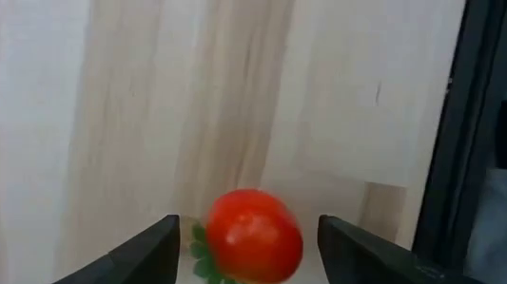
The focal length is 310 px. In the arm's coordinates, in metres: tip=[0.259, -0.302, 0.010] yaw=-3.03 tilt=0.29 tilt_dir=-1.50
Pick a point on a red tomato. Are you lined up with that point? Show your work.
Red tomato: at (254, 236)
Spot straight below the gripper: (251, 227)
Error right in the picture ≈ -0.001 m
Error up in the picture ≈ 0.001 m
Picture right, in the arm's axes = (cos(yaw), sin(yaw)) = (cos(-3.03), sin(-3.03)) = (-0.994, -0.111)
Picture up, in the arm's axes = (-sin(yaw), cos(yaw)) = (0.111, -0.994)
Move = error right * picture right + error up * picture up = -0.001 * (-0.994, -0.111) + 0.001 * (0.111, -0.994) = (0.001, -0.001) m
Target = tip + move = (0.259, -0.302) + (0.001, -0.001) = (0.260, -0.303) m
Length of the move = sqrt(0.001^2 + (-0.001)^2) = 0.001 m
Lined up (within 0.02 m)? 0.001 < 0.02, so yes
